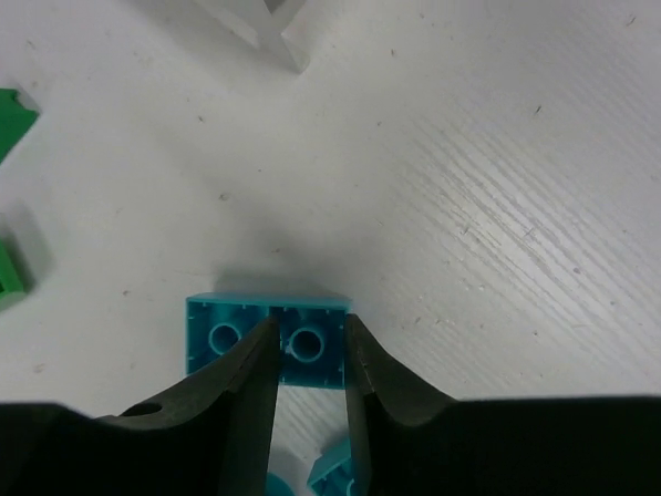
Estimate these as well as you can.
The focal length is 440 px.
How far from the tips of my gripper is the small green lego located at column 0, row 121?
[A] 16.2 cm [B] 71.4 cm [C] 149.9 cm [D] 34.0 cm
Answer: [A]
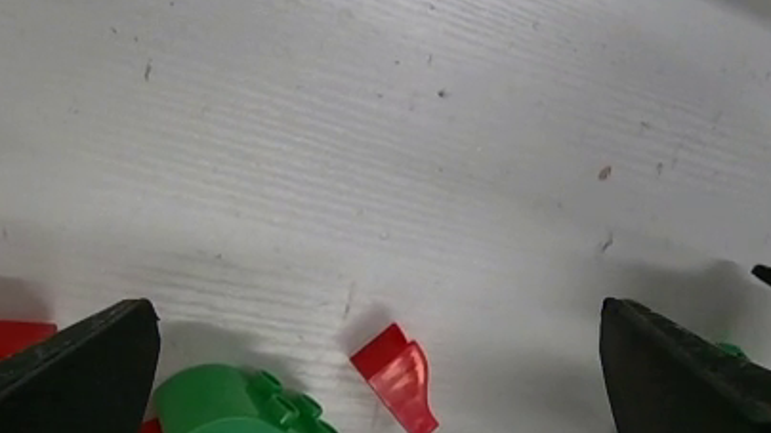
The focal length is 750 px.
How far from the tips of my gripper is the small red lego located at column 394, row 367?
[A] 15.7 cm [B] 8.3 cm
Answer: [B]
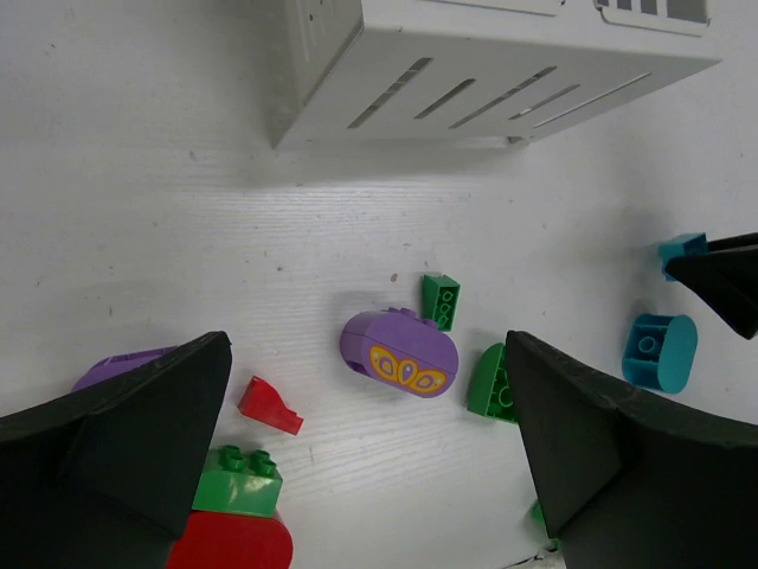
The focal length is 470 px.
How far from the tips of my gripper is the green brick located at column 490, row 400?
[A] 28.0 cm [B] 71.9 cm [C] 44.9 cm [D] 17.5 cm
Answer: [D]
